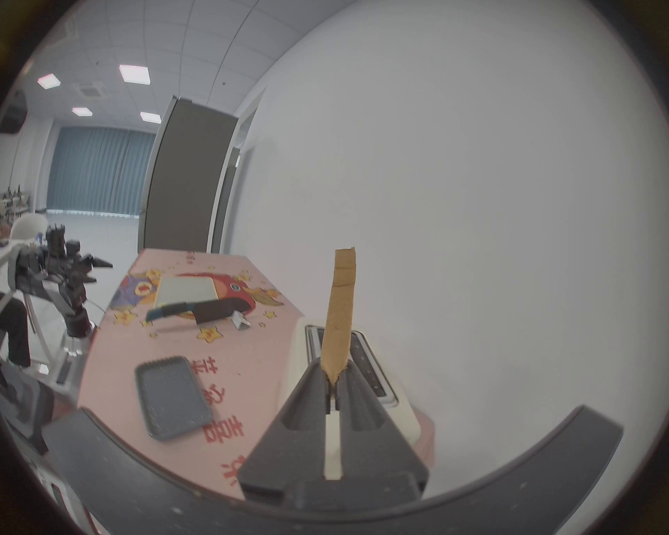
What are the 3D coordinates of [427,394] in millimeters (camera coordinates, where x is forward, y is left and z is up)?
(309, -198, -273)

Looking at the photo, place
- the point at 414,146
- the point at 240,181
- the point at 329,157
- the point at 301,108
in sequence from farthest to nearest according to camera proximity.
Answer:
the point at 240,181 > the point at 301,108 > the point at 329,157 > the point at 414,146

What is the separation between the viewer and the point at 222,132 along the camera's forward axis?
923mm

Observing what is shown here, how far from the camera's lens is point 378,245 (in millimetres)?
422

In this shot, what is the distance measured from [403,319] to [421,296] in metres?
0.063

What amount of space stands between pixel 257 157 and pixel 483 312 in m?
1.396

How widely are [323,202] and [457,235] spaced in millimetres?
413

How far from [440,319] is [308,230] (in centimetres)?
48.6

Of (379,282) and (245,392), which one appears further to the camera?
(379,282)

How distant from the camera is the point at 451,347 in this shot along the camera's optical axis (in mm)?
284

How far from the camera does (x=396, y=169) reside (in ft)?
1.272

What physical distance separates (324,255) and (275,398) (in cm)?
40.2

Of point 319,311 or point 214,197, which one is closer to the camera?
point 319,311

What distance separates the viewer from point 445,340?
0.293m

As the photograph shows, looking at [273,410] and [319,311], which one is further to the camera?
[319,311]

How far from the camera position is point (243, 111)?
71.83 inches

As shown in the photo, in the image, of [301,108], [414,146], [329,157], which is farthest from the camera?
[301,108]

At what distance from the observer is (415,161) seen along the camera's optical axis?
13.84 inches

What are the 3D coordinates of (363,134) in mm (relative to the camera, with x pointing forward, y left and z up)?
(459, -86, 390)

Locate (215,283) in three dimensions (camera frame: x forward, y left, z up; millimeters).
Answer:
(596, 444, -64)

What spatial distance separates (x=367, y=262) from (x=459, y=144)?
1.107 ft

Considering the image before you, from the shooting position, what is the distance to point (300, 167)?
0.680m

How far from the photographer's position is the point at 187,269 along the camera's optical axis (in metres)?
0.627
